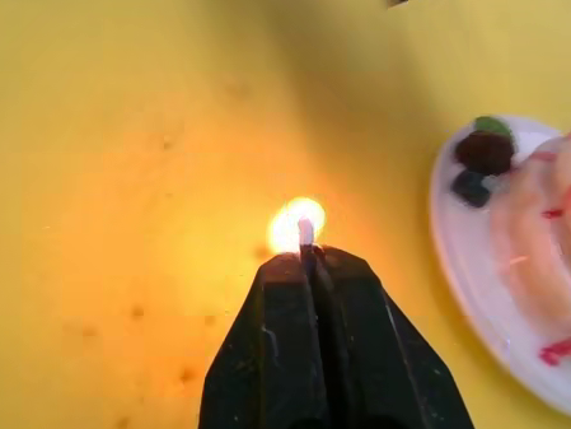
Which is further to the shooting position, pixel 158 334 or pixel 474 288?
pixel 474 288

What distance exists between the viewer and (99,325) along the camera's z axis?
126 millimetres

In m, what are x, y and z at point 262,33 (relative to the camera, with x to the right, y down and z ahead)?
(-0.009, -0.070, 0.190)

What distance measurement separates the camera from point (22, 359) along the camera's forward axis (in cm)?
11.6

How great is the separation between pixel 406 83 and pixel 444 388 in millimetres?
168

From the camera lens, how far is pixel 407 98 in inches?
8.19

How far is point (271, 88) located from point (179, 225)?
65mm

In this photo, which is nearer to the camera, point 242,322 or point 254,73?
point 242,322

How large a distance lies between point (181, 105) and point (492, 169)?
0.371 feet

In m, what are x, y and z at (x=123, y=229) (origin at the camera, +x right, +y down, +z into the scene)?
(-0.046, 0.004, 0.138)

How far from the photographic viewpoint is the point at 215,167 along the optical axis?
0.16 metres

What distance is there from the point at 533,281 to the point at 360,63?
0.11 meters

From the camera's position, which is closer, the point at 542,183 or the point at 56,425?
the point at 56,425

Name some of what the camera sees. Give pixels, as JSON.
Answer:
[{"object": "burning match", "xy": [304, 233]}]

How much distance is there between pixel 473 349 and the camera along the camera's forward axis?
6.72 inches

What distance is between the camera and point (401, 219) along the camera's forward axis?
18.1 centimetres

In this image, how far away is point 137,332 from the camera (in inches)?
5.08

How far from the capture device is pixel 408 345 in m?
0.07
